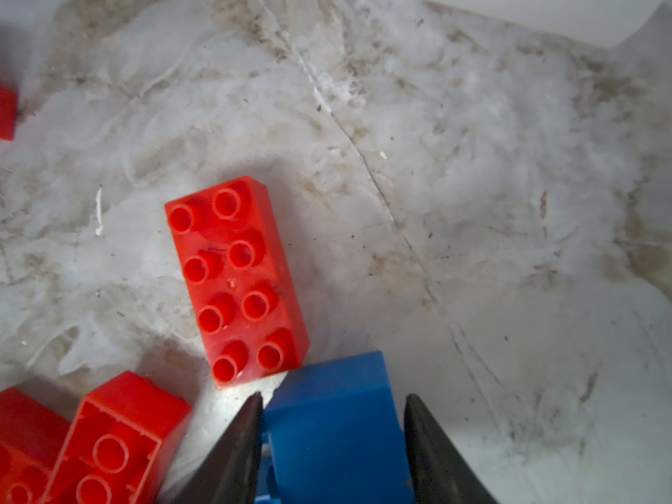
How far away does the point at column 481, row 164 sit from the point where this was shot? Give it in centimeters. Leave out the unit.
10.7
Guess how far the point at column 239, row 76 is from the lens. Give it in centimeters. Leave out the unit.
11.1
Tell me how far into the scene the point at column 288, row 412 sits, measured from the camera. Give it in centimeters. Leave out the unit.
8.0
In this picture, how far from the camera is the point at column 7, row 196? Give it in centimeters. Leave out the unit.
12.0
Please determine whether the point at column 191, row 211 is closer to the camera than the point at column 84, row 18. Answer yes or no.
Yes.
Range to the point at column 518, row 341? Give it in centimeters. Leave out the unit.
10.9
How far does the point at column 7, row 196 sit from the point at column 481, row 164? Give it in centimeters. Leave out the unit.
19.7
Give an estimate of the distance between the point at column 84, row 18 and the point at column 239, row 76. Give it in centimeters. Leave out the unit.
6.9
